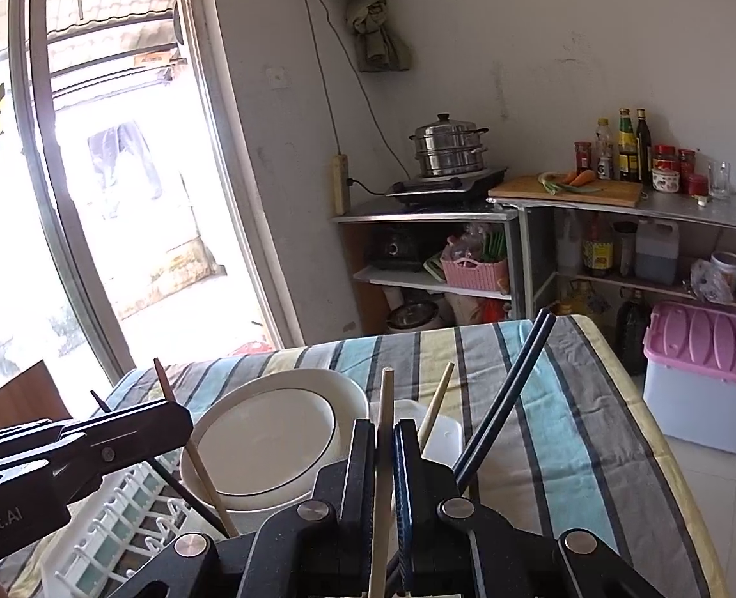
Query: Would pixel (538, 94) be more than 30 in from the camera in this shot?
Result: yes
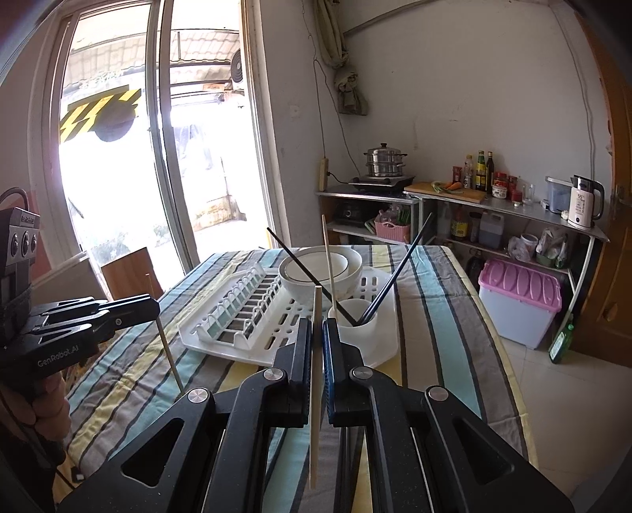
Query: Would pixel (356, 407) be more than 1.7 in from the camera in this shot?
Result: yes
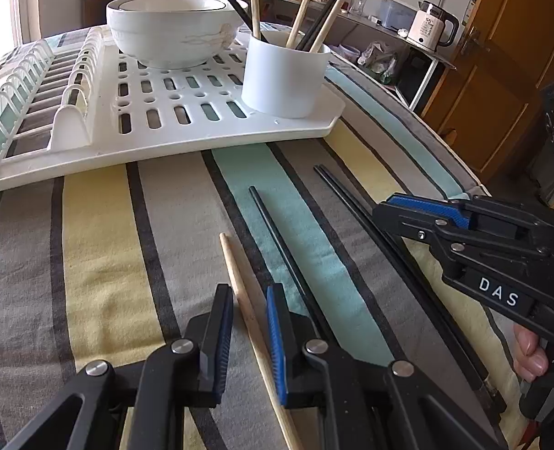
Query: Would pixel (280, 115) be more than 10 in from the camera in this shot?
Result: no
